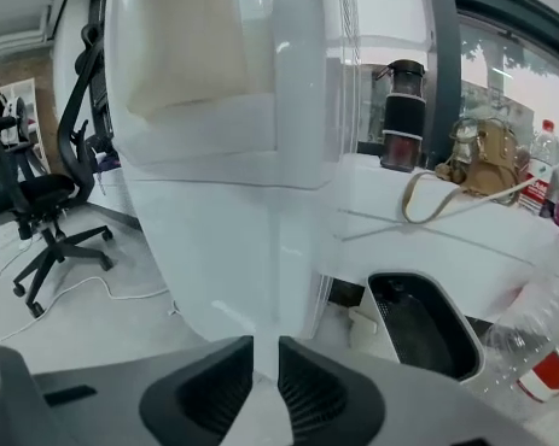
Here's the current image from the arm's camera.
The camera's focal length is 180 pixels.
What's the 3D distance the spot at (x=414, y=269) to the spot at (x=257, y=240)? Give it in metres. A rough figure will do. Answer in JSON. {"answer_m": 0.40}
What's the 3D distance the spot at (x=169, y=338) to the spot at (x=176, y=170)? Give it in metres. A rough figure will do. Answer in JSON. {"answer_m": 0.46}
What's the 3D distance the spot at (x=133, y=186) to the spot at (x=164, y=258)? Give it in metres. A rough figure will do. Answer in JSON. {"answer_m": 0.13}
